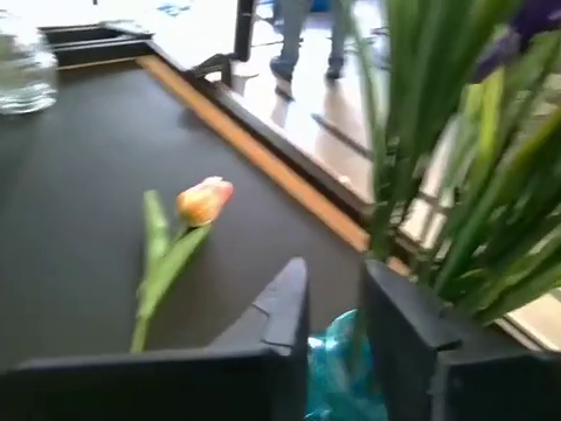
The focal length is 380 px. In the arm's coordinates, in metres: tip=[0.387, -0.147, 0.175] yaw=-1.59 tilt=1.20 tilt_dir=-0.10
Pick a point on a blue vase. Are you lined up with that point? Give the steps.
Blue vase: pixel (344, 393)
Going straight down, the gripper lands: below the picture
Error right in the picture ≈ 0.013 m
Error up in the picture ≈ -0.009 m (as if seen from straight overhead; perspective puts the point's pixel above the landing spot)
Picture right, in the arm's axes = (cos(yaw), sin(yaw)) = (cos(-1.59), sin(-1.59)) = (-0.019, -1.000)
Picture up, in the arm's axes = (-sin(yaw), cos(yaw)) = (1.000, -0.019)
Move = error right × picture right + error up × picture up = 0.013 × (-0.019, -1.000) + (-0.009) × (1.000, -0.019) = (-0.009, -0.013) m
New position = tip + move = (0.387, -0.147) + (-0.009, -0.013) = (0.378, -0.160) m
Distance to move = √((-0.009)² + (-0.013)²) = 0.016 m
Lined up (within 0.02 m)? 0.016 < 0.02, so yes
